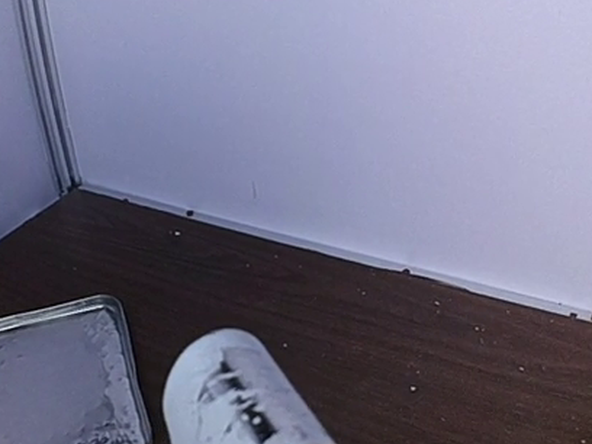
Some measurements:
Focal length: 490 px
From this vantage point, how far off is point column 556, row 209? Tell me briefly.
Looking through the camera, point column 556, row 209 is about 0.414 m away.
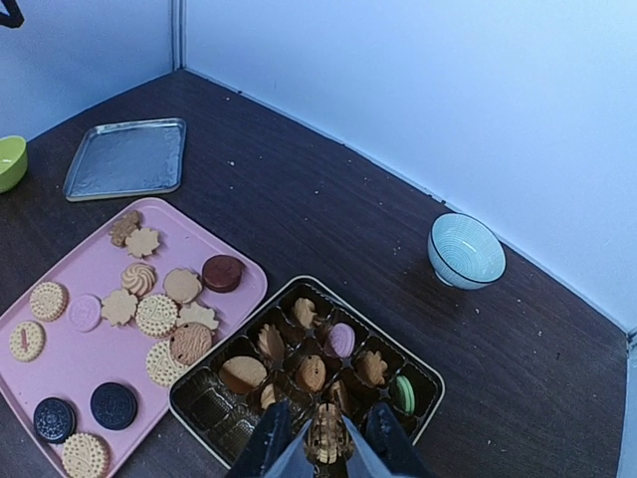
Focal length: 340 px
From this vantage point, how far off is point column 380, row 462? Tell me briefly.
Looking through the camera, point column 380, row 462 is about 0.066 m away.
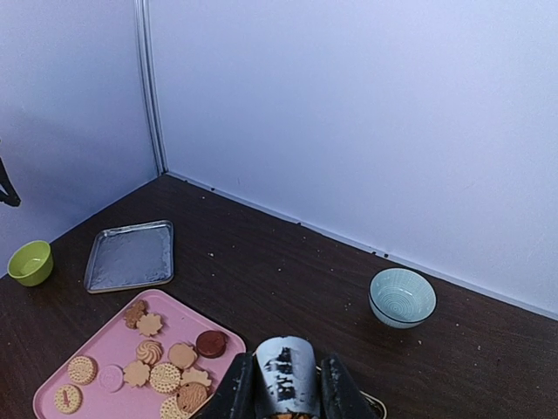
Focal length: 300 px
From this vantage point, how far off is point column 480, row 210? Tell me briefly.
Looking through the camera, point column 480, row 210 is about 0.446 m away.
